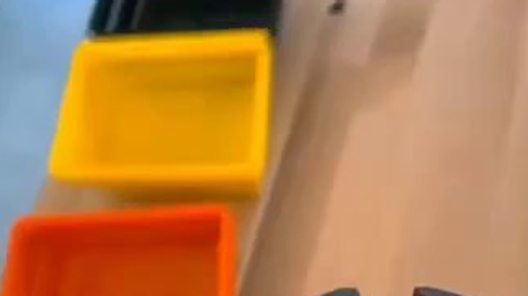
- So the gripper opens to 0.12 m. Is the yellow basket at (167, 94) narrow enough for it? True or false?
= False
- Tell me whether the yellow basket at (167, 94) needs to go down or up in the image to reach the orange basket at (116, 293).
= down
